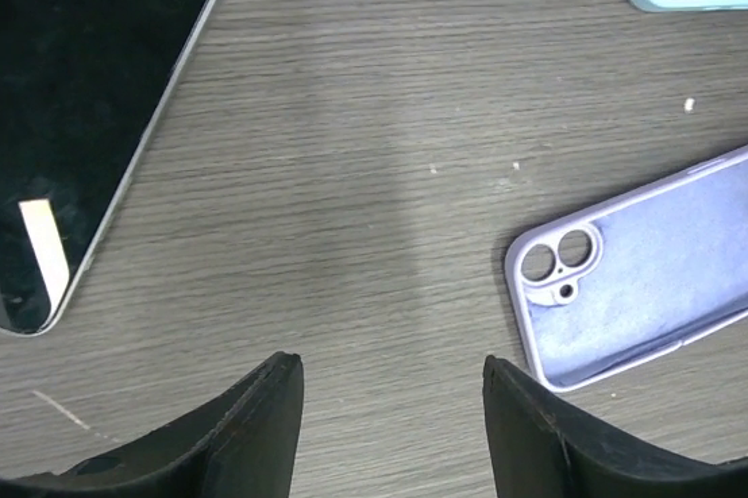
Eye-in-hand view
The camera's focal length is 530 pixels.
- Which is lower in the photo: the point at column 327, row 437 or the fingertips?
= the point at column 327, row 437
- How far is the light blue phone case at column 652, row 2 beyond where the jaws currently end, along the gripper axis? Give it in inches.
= 5
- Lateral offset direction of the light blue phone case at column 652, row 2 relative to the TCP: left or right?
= right
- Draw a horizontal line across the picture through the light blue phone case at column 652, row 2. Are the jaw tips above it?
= no
